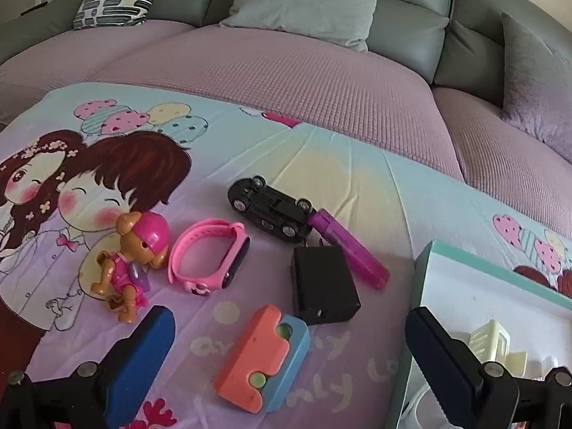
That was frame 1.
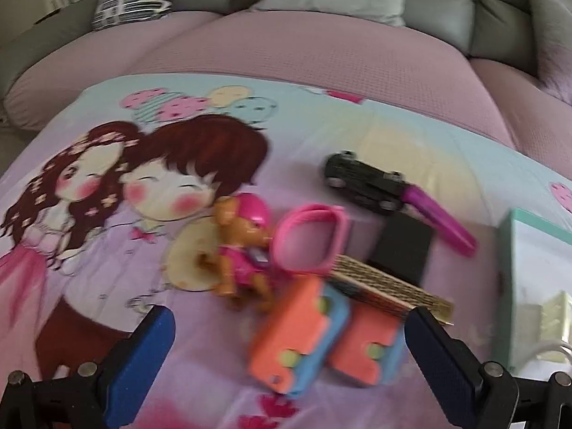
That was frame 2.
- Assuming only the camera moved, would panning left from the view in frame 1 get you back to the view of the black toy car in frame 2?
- yes
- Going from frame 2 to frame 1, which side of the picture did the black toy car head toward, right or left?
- left
